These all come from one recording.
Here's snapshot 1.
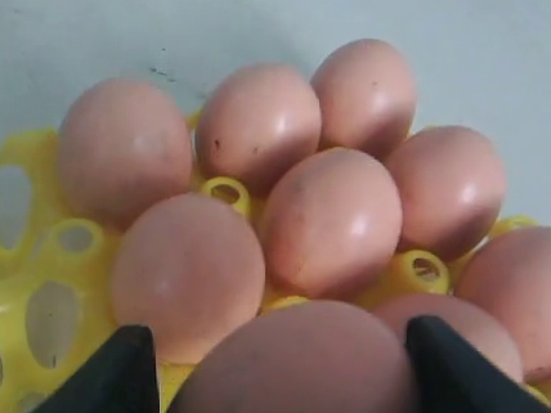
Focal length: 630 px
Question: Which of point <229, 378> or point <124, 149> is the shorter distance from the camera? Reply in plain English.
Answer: It looks like point <229, 378> is nearer.

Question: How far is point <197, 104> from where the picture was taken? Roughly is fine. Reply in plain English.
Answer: Looks like 12 in.

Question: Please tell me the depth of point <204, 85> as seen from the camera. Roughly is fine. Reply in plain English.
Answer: Around 12 in.

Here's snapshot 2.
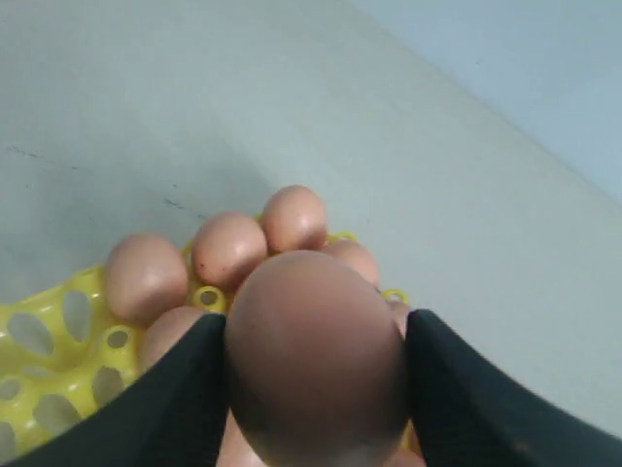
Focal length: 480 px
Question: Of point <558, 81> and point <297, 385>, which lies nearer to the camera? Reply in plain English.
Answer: That's point <297, 385>.

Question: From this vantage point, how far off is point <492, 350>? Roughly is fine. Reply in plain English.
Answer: It's 13 in away.

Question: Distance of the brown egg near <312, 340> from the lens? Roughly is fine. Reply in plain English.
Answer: Depth: 4 in.

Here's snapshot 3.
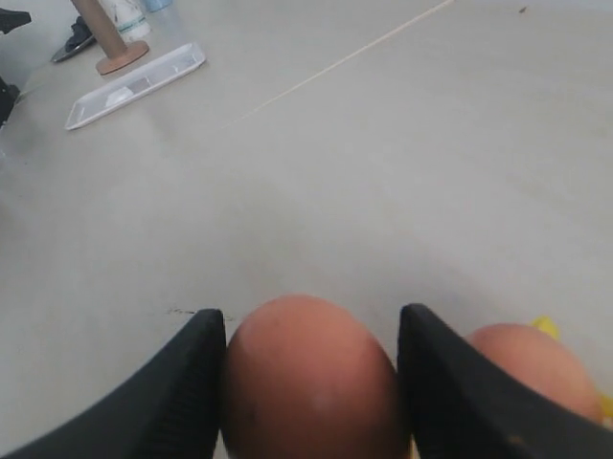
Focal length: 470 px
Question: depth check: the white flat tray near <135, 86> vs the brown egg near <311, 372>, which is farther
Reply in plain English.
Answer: Farther: the white flat tray

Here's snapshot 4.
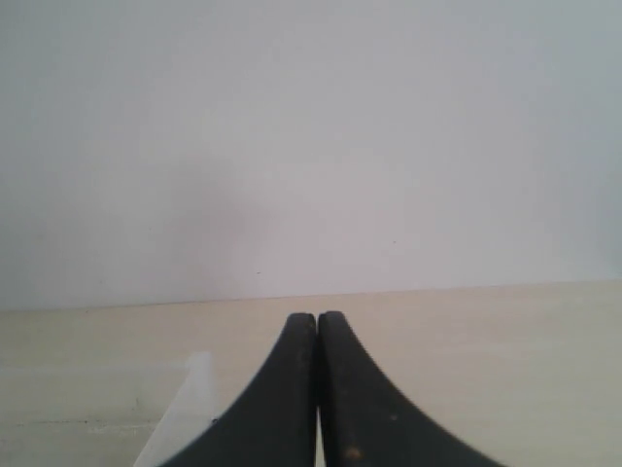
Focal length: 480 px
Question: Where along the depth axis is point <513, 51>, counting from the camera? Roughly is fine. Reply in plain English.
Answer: It's about 24 in away.

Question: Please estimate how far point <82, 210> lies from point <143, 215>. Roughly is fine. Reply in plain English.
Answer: That's roughly 4 in.

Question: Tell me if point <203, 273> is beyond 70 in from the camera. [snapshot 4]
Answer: no

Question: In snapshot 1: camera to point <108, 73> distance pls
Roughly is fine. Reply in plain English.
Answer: Depth: 12 in.

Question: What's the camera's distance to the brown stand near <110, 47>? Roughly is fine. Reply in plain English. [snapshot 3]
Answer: 42 in from the camera.

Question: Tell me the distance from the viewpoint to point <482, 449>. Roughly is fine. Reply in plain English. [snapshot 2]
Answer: I'd say 3 in.

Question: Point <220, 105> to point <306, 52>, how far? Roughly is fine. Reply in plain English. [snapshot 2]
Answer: Straight line: 5 in.

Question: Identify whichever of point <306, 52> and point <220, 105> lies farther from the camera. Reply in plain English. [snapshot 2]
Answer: Point <306, 52> is the farther one.

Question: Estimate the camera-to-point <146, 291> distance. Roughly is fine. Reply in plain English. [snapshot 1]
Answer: Approximately 6 in.

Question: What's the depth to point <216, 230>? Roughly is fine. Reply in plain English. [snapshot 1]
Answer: The depth is 7 in.

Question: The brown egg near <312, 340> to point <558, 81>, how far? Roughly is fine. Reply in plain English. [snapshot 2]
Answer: About 17 in.

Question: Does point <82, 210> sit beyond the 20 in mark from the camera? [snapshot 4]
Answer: yes

